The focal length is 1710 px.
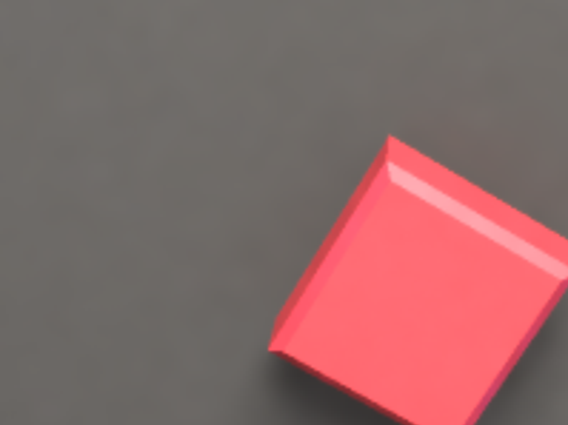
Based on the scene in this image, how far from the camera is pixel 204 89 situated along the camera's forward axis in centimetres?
20.3

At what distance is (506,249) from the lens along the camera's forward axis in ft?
0.629

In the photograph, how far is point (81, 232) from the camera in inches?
8.25

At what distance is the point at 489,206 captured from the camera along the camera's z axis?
0.647 feet

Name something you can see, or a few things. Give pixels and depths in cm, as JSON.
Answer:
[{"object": "block", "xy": [423, 295], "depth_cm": 19.4}]
